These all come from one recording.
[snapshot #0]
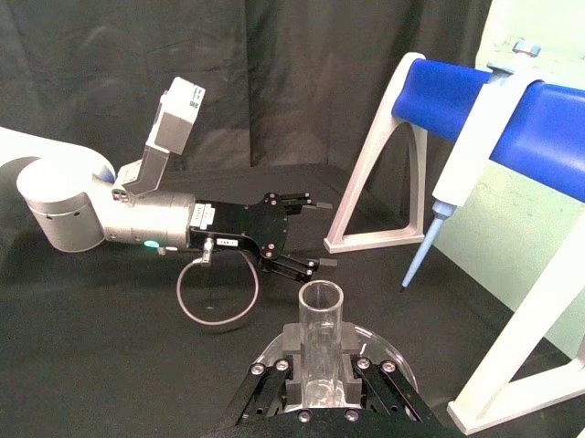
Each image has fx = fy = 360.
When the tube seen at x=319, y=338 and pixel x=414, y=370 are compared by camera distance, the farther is pixel x=414, y=370.
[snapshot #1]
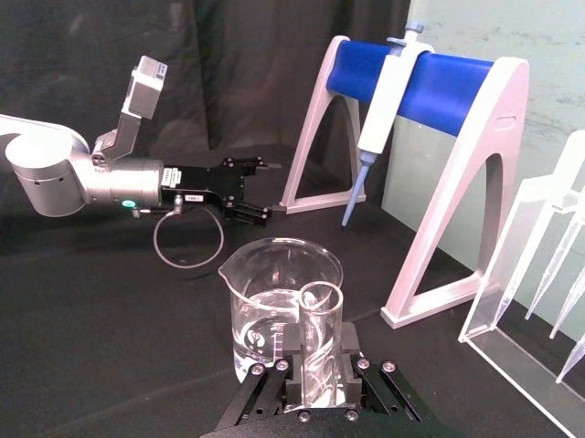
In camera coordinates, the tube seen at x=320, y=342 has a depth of 5.5 in.
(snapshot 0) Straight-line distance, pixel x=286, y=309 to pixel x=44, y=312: 10.6 in.
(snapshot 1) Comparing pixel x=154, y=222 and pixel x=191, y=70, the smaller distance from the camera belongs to pixel x=154, y=222.
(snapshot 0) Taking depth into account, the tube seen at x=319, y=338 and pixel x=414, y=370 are 11.0 in apart.
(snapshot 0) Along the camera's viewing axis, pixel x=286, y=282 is 18.2 in out.
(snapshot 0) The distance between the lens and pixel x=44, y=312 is 15.5 in.
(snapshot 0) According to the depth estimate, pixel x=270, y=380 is 5.1 in from the camera.
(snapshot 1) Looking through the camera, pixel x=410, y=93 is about 15.3 in away.
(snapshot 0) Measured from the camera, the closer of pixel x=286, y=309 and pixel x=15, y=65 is pixel x=286, y=309.
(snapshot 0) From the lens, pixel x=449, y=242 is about 37.1 in away.
